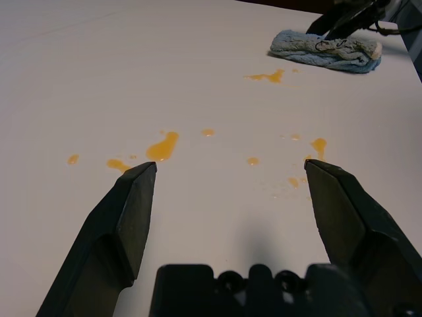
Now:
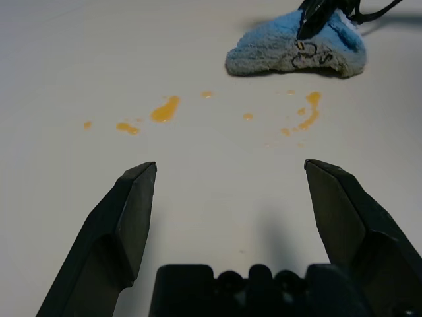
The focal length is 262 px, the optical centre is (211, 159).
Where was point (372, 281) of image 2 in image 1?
on the gripper
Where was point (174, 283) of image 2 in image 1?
on the gripper
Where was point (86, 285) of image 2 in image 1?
on the gripper
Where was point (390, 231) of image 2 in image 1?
on the gripper
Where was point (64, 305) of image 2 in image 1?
on the gripper
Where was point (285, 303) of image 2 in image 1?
on the gripper
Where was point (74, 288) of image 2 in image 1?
on the gripper
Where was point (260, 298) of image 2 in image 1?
on the gripper
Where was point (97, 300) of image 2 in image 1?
on the gripper
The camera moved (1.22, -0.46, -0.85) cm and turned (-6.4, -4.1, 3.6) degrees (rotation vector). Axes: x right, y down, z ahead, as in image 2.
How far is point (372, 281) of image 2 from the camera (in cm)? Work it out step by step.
Match in image 1: it moves with the camera, so can't triangulate
Depth by eye ≈ 8.0 cm
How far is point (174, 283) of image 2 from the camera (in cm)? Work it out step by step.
Match in image 1: it moves with the camera, so can't triangulate
Depth by eye ≈ 6.1 cm
